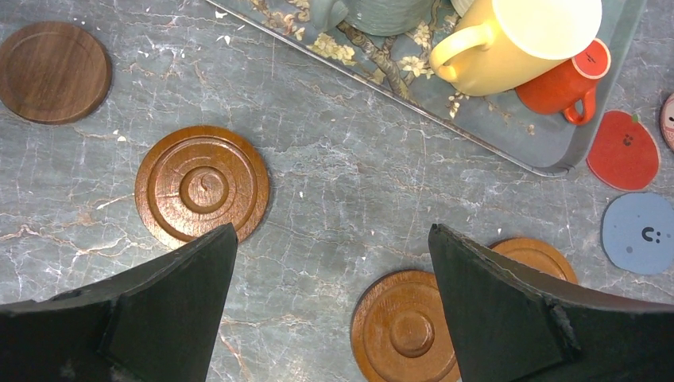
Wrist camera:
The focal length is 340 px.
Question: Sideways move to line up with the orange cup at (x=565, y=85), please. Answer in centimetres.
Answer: Right: 20.3 centimetres.

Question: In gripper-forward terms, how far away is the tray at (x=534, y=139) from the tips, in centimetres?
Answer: 17.1 centimetres.

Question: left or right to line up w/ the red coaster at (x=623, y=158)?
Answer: Right.

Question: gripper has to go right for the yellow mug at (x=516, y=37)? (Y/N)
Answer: Y.

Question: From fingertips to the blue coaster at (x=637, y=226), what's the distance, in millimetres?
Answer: 361 millimetres.

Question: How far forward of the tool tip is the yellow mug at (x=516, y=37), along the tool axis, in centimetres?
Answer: 14.4 centimetres.

